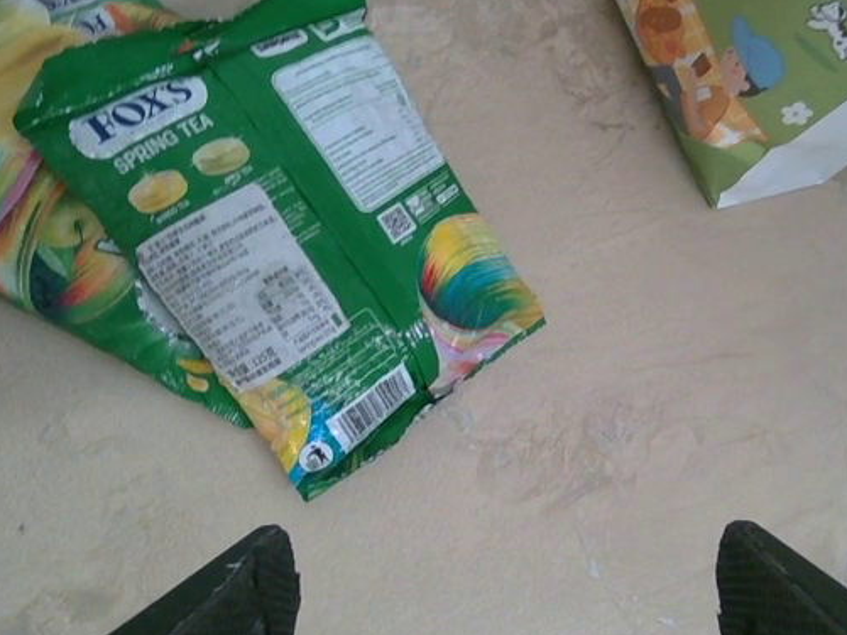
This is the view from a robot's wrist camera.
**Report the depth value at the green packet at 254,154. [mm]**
~225mm

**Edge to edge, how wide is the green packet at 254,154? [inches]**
~6.4in

